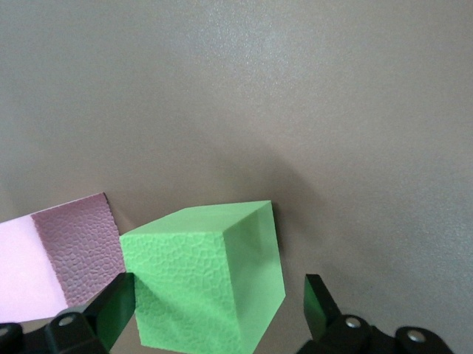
> If this image were mirrored left-to-right, would the pink block at pixel [61, 256] then be to the right or left of the green block at pixel [204, 263]?
(A) right
(B) left
A
> With only leftward moves allowed in the camera's view, which of the pink block at pixel [61, 256] or the green block at pixel [204, 263] should be moved to close the gap between them?
(A) the green block
(B) the pink block
A
